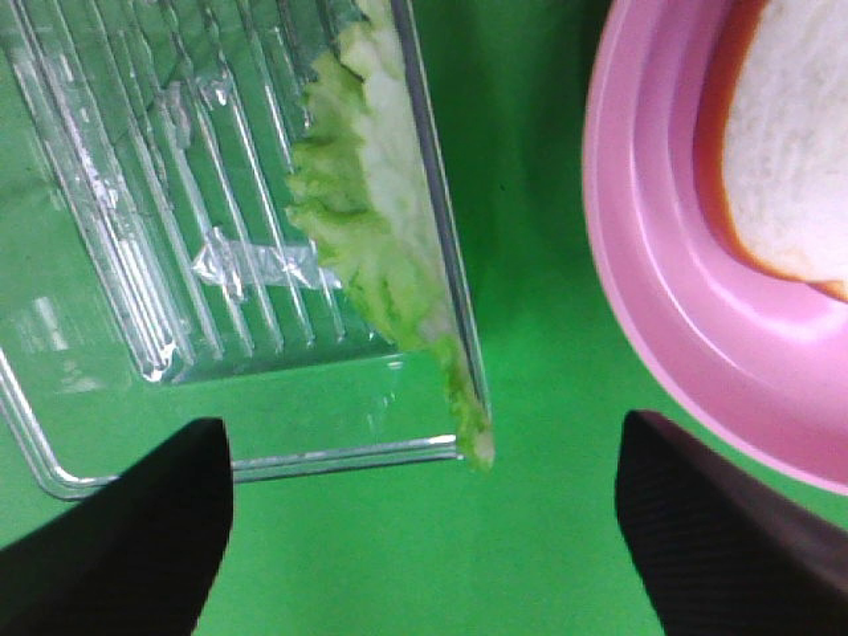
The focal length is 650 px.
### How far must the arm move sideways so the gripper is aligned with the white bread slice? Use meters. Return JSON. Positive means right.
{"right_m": 0.089}

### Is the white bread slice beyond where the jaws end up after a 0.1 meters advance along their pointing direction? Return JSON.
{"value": false}

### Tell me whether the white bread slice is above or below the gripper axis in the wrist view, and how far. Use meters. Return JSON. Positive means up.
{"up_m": 0.051}

